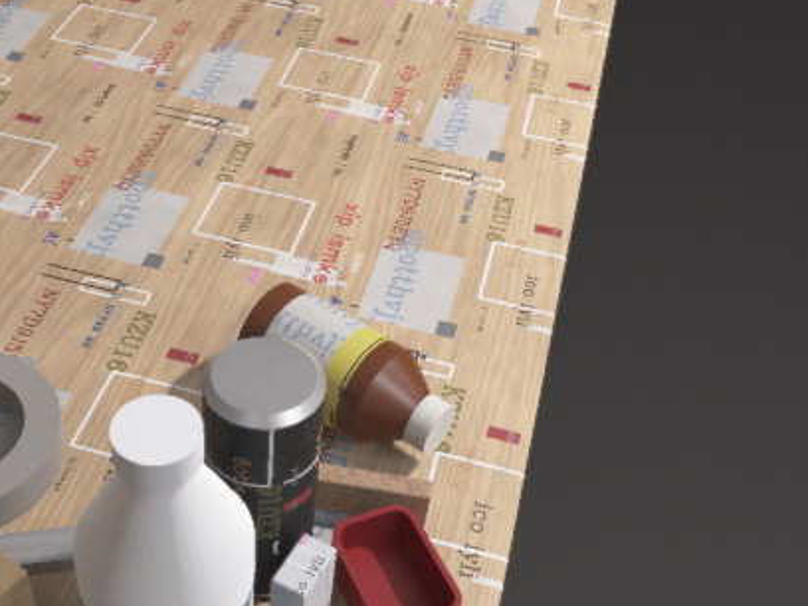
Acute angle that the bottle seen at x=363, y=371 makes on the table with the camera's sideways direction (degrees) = 35
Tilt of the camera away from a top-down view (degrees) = 48
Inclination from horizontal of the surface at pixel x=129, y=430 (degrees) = 0
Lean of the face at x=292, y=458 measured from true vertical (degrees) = 0
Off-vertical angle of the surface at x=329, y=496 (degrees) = 0
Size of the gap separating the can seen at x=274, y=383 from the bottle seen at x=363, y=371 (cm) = 5.1
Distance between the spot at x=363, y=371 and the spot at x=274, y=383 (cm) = 12.4
